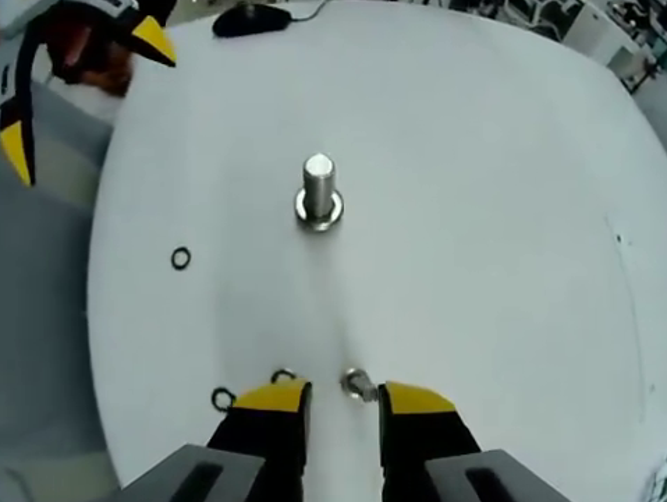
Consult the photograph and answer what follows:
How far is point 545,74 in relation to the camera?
0.34m

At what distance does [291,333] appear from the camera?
0.20 metres

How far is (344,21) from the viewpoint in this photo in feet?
1.09

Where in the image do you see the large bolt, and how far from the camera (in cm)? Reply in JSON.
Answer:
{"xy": [319, 188], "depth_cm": 17.3}

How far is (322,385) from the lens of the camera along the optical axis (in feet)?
0.61

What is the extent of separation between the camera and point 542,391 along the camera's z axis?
18.5cm

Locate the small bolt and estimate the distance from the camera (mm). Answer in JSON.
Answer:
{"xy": [359, 385], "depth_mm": 178}

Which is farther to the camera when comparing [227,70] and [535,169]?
[227,70]

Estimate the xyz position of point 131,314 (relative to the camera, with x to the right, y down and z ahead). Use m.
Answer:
(-0.161, 0.050, 0.192)

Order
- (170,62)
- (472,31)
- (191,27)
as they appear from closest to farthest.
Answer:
(170,62) < (191,27) < (472,31)

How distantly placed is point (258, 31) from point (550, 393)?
1.718 ft

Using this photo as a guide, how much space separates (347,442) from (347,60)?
14.73 inches

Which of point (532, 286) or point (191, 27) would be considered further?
point (191, 27)

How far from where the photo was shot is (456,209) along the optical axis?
23.5cm

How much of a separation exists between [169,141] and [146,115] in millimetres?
67

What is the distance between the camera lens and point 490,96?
0.29 m

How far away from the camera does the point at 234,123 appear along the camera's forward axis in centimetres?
25.5

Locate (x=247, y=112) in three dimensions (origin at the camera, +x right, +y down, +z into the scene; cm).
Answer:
(-8.4, -13.7, 26.0)

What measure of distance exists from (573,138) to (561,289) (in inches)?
9.43
